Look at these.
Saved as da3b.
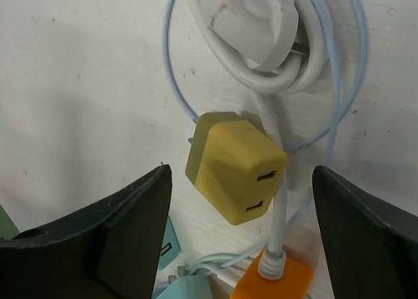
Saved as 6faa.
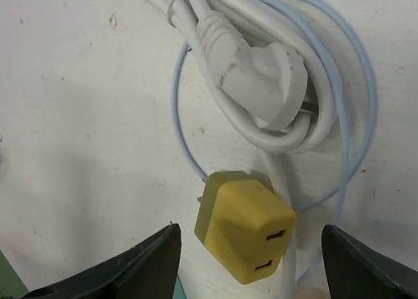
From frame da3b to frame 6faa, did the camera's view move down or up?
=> up
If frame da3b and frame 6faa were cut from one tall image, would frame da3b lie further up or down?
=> down
